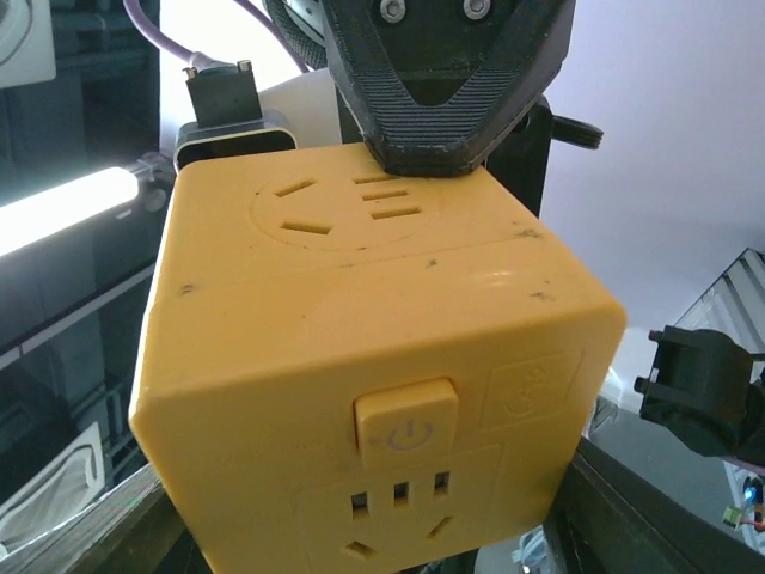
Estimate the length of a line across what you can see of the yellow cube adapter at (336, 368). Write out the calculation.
Physical span ≈ 5.7 cm
Opposite edges: (143, 330), (586, 418)
Span in the image = sqrt((586 - 143)^2 + (418 - 330)^2) = 452 px
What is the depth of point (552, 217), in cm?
67.7
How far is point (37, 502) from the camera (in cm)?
205.2
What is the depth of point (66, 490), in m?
2.211
